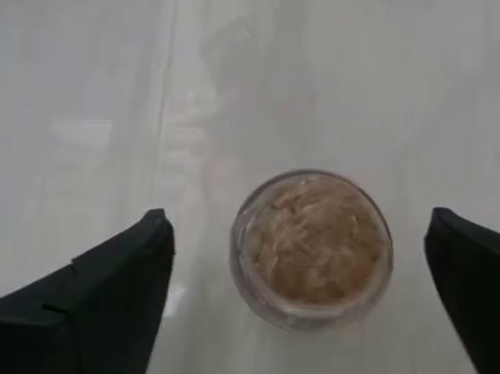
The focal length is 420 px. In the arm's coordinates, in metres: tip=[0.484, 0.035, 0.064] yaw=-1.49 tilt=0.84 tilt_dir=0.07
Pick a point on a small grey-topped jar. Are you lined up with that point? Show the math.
Small grey-topped jar: at (311, 244)
Going straight down, the gripper lands at: (299, 231)
Gap right in the picture ≈ 0.001 m
Gap up in the picture ≈ -0.009 m
Picture right, in the arm's axes = (cos(yaw), sin(yaw)) = (cos(-1.49), sin(-1.49)) = (0.081, -0.997)
Picture up, in the arm's axes = (-sin(yaw), cos(yaw)) = (0.997, 0.081)
Move = gap right × picture right + gap up × picture up = 0.001 × (0.081, -0.997) + (-0.009) × (0.997, 0.081) = (-0.009, -0.002) m
New position = tip + move = (0.484, 0.035) + (-0.009, -0.002) = (0.475, 0.033) m
Length of the move = √((-0.009)² + (-0.002)²) = 0.009 m
Lined up (within 0.02 m)? 0.009 < 0.02, so yes
